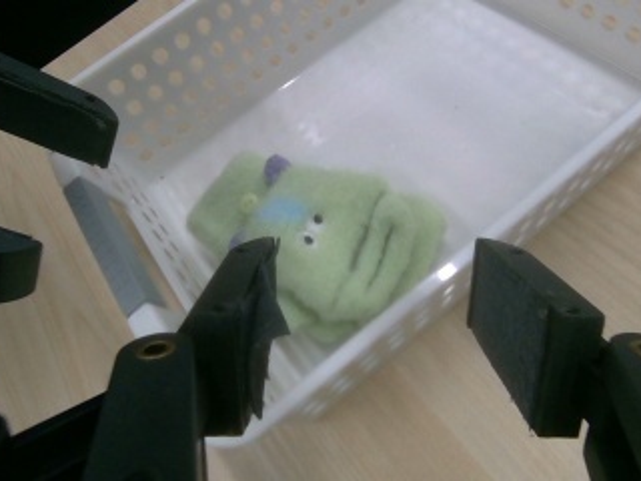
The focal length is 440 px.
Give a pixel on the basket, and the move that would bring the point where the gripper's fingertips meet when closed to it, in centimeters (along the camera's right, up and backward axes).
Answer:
(591,111), offset (13.8, 8.0, -12.3)

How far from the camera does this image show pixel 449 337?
209 mm

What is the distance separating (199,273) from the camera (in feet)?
0.83

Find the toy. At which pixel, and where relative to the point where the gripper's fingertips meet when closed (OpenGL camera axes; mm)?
[331, 241], offset (-7, 8, -84)

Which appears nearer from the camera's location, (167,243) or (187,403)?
(187,403)

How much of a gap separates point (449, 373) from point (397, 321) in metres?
0.08

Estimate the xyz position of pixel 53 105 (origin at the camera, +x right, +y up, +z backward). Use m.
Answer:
(-0.088, 0.044, -0.144)

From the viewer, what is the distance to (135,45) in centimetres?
23.8

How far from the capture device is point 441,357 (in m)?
0.21

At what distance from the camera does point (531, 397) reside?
7.4cm

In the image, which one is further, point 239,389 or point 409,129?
point 409,129

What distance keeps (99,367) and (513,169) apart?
0.26 m

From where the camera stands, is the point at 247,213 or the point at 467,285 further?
the point at 247,213

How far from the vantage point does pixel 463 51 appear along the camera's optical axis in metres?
0.27

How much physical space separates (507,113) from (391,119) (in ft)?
0.22

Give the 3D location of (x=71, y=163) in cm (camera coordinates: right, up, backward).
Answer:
(-11.8, 3.7, -20.9)

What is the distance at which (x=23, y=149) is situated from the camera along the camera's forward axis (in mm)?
349

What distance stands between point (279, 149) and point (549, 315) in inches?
9.22

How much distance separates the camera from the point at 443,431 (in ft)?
0.64
